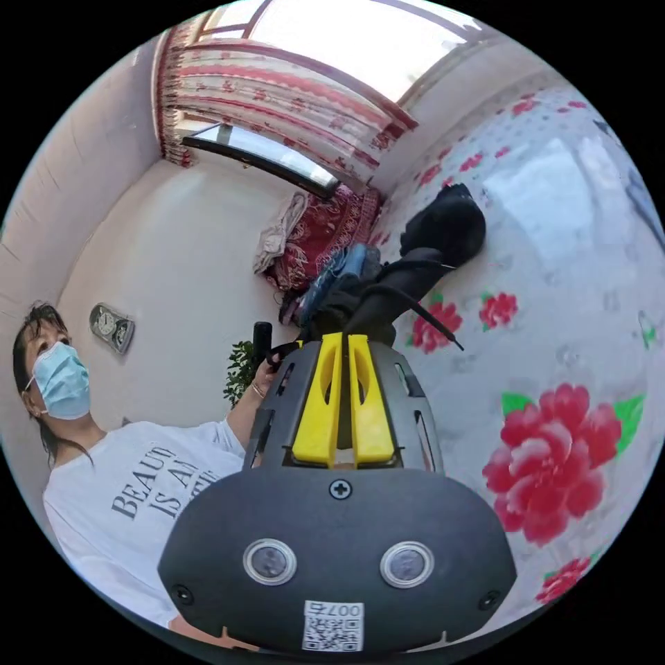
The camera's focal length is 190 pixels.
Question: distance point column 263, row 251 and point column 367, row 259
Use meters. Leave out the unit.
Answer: 1.02

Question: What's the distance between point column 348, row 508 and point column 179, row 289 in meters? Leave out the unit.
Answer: 1.96

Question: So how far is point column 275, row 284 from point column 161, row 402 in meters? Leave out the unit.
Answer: 1.46

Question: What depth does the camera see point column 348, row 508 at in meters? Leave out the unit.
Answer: 0.04

